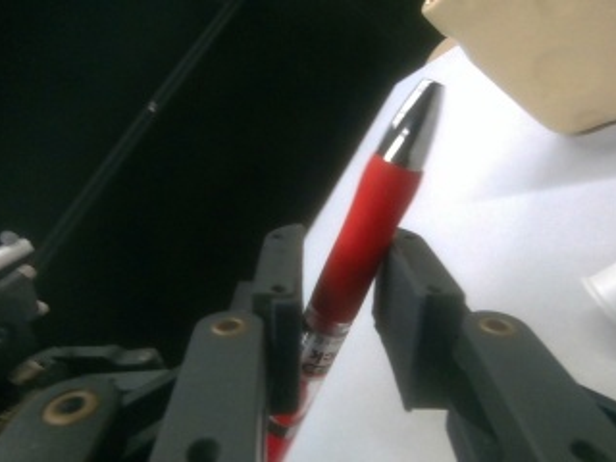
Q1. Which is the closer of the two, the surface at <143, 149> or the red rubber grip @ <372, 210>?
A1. The red rubber grip @ <372, 210> is closest.

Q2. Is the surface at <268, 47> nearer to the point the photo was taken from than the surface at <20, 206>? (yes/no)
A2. no

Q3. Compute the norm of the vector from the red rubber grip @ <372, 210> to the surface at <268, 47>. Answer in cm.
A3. Approximately 139.1 cm.

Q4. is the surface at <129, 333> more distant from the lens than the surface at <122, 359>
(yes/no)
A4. yes

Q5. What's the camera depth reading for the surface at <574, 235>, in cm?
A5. Roughly 19.8 cm.

